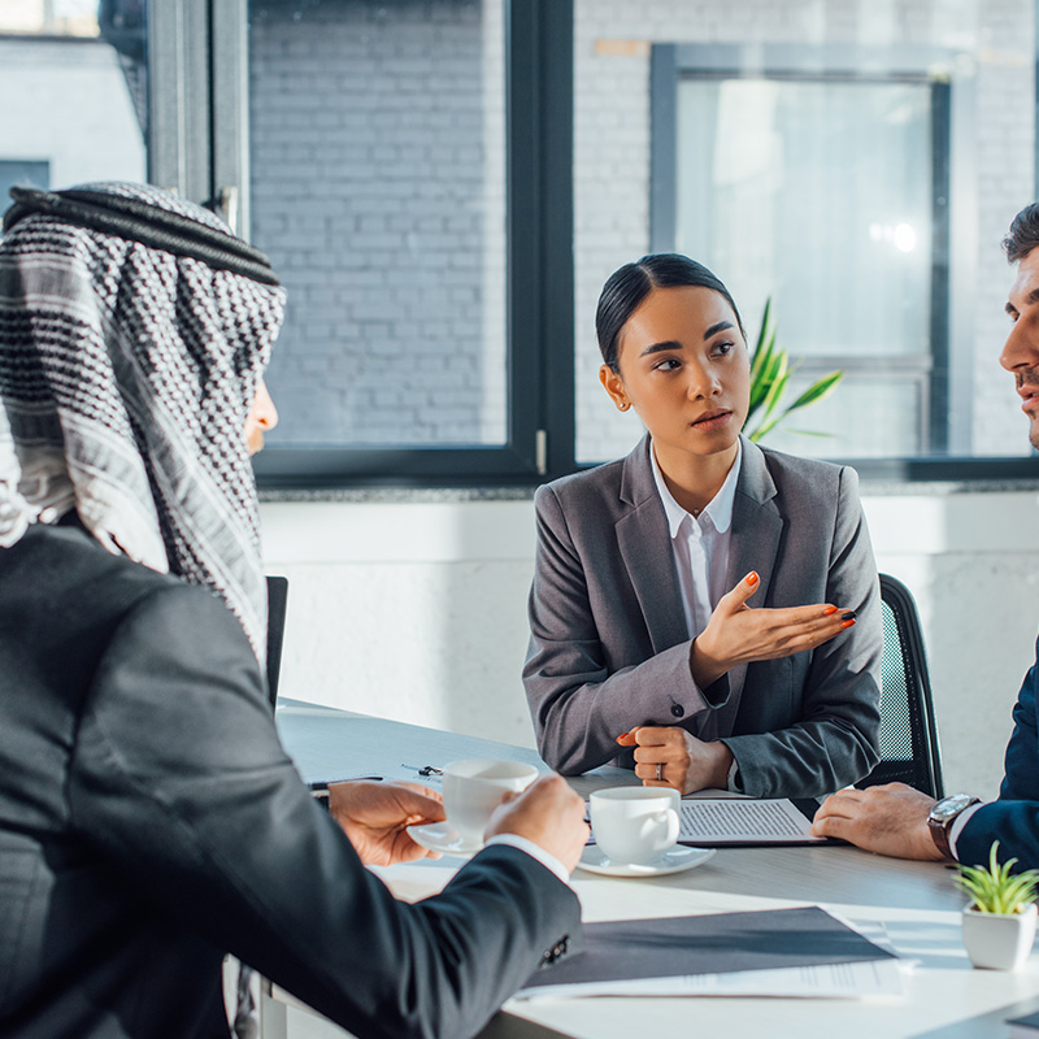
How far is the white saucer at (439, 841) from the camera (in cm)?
145.7
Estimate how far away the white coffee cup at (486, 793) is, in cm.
136.3
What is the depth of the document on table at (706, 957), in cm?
111.4
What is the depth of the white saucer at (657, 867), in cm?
139.9
